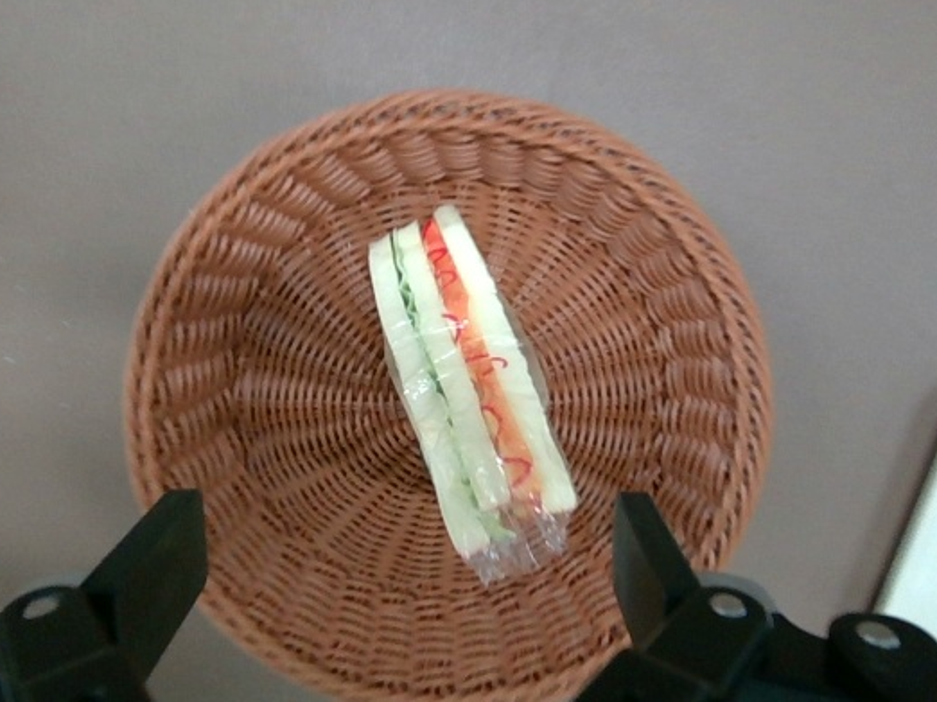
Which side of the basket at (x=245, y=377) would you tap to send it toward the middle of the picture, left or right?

left

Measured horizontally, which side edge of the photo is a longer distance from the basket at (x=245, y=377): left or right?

right

